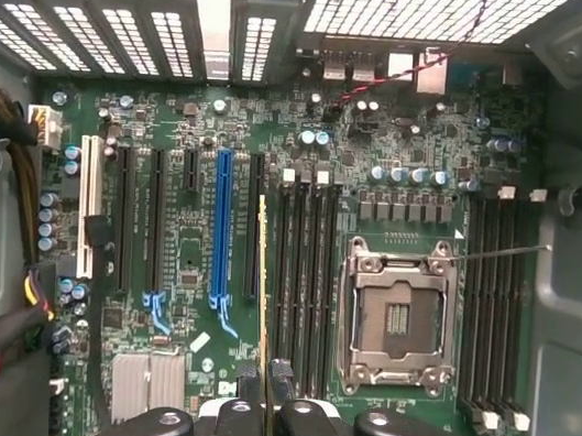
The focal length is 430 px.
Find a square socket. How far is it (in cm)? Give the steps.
Location: (398, 317)
Edge pixels: (394, 384), (398, 254)
Span in pixels = √((398 - 394)² + (384 - 254)²) = 130 px
Real span ≈ 8.4 cm
Depth = focal length · real span / span in pixels = 430 · 8.4 / 130 = 27.8 cm
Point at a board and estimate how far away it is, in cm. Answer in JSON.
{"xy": [187, 257], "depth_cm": 27.6}
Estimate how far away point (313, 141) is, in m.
0.276
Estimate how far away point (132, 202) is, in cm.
27.0
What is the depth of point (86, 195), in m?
0.259
